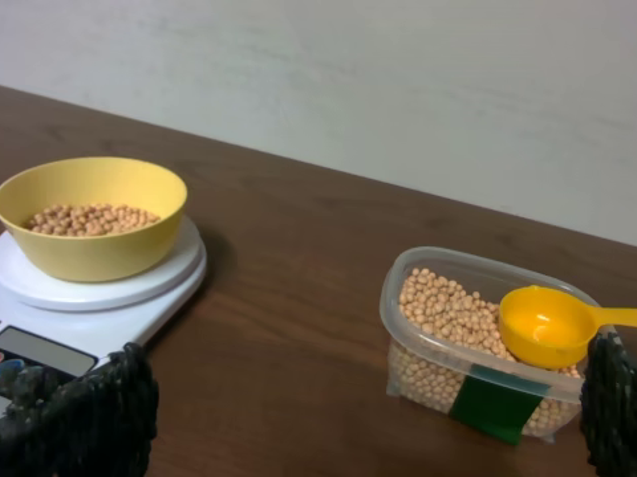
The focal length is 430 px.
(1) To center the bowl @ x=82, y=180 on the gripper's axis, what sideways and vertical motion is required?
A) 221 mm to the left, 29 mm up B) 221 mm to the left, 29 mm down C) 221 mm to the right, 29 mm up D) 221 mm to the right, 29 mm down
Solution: B
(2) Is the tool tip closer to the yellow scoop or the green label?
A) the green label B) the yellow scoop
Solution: A
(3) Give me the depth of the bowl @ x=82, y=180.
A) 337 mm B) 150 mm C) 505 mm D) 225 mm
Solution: A
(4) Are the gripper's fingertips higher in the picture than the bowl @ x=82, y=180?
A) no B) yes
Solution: A
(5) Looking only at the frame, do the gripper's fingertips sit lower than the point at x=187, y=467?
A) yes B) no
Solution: B
